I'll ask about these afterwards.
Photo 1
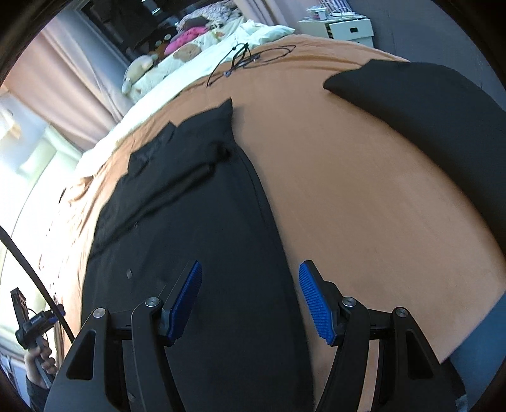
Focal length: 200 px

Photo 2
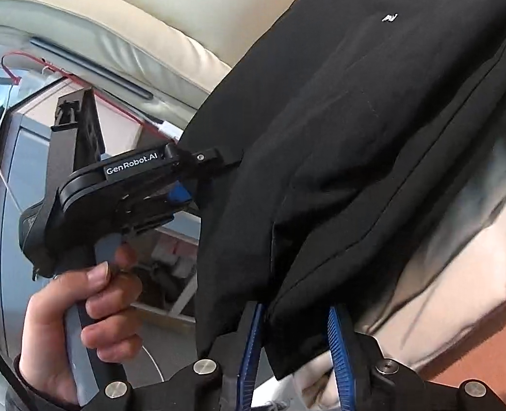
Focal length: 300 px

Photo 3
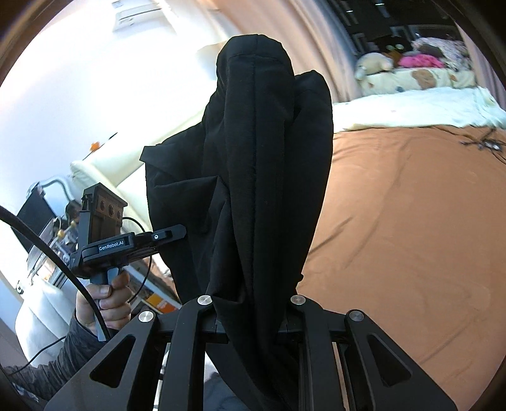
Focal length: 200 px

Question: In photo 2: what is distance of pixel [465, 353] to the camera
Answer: 8.5 cm

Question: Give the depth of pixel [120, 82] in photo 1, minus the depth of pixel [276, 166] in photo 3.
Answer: 94.2 cm

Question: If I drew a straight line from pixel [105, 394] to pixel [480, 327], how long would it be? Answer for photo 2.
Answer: 12.6 cm

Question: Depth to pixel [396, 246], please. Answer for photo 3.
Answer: 45.2 cm

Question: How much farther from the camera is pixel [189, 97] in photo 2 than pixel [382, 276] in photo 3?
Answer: 22.2 cm

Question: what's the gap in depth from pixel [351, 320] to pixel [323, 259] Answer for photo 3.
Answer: 50.9 cm

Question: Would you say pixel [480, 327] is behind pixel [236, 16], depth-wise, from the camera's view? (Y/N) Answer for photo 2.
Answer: N

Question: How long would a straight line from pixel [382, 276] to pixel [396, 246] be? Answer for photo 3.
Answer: 10.9 cm

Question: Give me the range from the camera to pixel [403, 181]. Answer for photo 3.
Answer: 60.4 cm

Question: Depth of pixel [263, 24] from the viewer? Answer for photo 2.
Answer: 57.8 cm

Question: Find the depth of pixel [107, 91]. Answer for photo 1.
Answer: 101.6 cm

